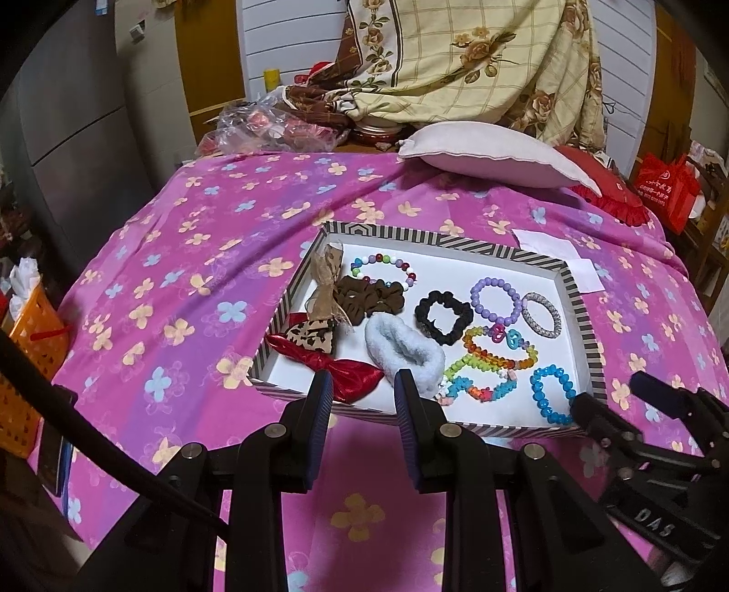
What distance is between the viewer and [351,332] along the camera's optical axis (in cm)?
28.3

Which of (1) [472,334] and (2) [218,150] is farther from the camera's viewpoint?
(2) [218,150]

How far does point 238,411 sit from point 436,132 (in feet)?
1.734

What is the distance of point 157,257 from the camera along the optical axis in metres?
0.383

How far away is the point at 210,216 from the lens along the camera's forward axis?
45.5cm

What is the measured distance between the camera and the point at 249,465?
6.1 centimetres

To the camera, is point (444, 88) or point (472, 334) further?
point (444, 88)

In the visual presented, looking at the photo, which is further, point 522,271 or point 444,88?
point 444,88

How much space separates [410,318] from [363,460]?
15.2 centimetres

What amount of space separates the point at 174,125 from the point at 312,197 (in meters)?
1.288

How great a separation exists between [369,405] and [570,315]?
0.864ft

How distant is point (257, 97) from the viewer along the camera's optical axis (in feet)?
2.857

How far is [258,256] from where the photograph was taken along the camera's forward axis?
355 millimetres

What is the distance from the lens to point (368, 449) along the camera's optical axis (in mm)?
211

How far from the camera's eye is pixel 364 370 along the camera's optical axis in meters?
0.241

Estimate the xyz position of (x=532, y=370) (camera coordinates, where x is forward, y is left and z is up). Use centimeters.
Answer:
(24.8, -17.4, -6.7)

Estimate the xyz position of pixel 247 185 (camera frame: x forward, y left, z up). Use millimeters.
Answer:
(525, 253, 260)
